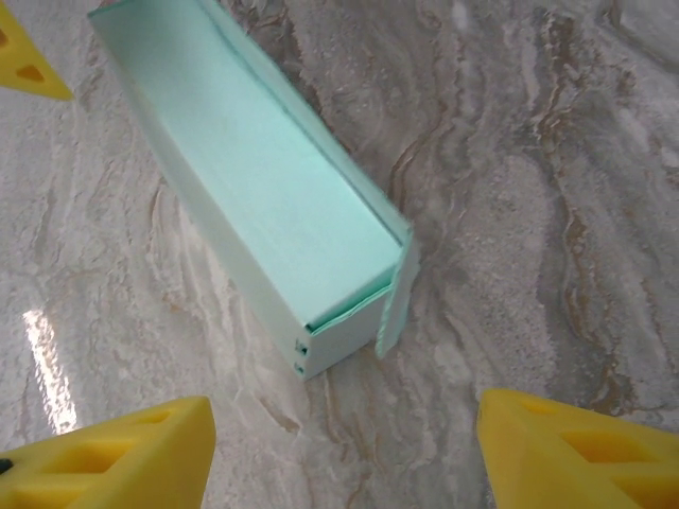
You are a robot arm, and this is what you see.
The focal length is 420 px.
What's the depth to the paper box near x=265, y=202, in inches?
Estimated at 5.2 in.
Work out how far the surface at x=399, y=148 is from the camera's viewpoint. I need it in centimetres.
27.0 cm, roughly.
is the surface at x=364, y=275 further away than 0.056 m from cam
yes
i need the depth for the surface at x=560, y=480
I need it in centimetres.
About 6.1 cm.
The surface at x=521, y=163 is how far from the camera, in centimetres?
27.5 cm or so.
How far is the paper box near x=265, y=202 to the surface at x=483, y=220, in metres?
About 0.166 m apart.
